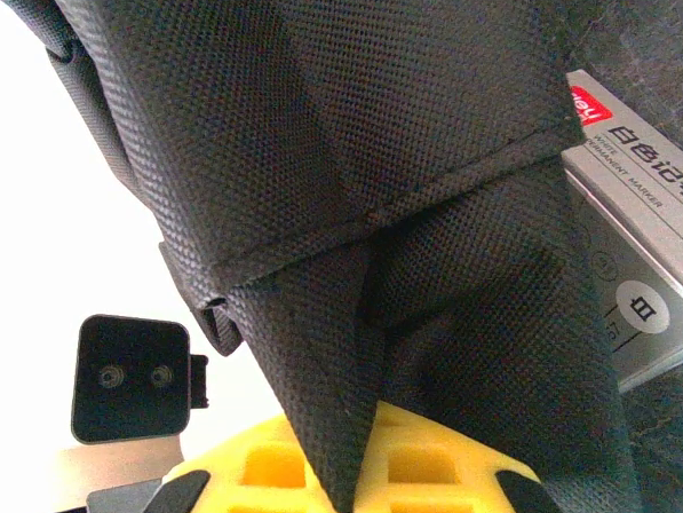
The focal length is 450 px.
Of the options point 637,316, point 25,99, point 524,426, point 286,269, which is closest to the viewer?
point 286,269

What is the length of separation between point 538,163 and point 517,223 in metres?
0.01

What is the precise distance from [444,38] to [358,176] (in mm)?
26

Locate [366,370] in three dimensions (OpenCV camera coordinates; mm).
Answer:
(4, 17, 69)

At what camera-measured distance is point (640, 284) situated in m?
0.11

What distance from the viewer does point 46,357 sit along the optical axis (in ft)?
1.92

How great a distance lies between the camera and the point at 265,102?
64mm

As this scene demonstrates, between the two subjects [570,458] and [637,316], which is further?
[637,316]

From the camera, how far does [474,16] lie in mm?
70

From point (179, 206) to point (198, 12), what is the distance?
0.03 meters

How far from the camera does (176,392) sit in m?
0.17

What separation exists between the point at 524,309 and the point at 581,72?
100mm

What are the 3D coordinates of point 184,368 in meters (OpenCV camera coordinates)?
(-0.063, 0.045, 0.180)

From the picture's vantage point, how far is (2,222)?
0.58 metres

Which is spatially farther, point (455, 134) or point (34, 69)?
point (34, 69)

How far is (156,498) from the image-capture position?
0.06m

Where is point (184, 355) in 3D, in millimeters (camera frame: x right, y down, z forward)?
(-63, 40, 181)

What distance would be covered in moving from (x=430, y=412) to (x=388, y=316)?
23 millimetres

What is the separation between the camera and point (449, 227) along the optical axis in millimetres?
76

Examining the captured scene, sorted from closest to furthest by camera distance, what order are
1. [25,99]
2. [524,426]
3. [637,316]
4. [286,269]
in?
[286,269] < [524,426] < [637,316] < [25,99]

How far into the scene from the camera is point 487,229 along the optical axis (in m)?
0.07

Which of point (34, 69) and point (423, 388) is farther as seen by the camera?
point (34, 69)
